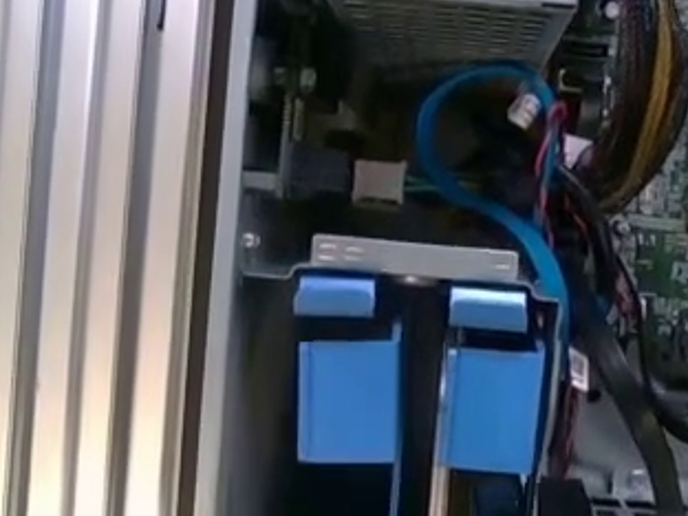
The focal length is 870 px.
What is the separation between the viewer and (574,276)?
230mm

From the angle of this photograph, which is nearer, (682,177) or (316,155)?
(316,155)

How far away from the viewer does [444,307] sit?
0.193 metres

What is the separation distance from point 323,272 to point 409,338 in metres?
0.024

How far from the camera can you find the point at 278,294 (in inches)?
8.45

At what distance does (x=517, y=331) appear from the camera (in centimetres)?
18.0

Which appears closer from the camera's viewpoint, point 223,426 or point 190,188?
point 223,426

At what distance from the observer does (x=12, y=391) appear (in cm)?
36.3

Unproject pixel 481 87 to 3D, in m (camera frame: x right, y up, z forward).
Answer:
(0.039, 0.049, 0.245)

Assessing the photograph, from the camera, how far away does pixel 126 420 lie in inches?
14.15

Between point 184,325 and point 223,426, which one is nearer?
point 223,426

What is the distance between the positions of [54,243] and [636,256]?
0.738ft

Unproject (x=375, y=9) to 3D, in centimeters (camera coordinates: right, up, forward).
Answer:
(0.7, 5.4, 19.0)

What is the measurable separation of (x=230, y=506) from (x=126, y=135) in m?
0.188

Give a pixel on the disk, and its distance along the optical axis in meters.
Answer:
(492,395), 0.184 meters

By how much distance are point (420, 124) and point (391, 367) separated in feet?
0.286

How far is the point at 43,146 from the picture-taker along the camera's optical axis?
1.173 feet

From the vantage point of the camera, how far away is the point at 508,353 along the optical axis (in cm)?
18.3
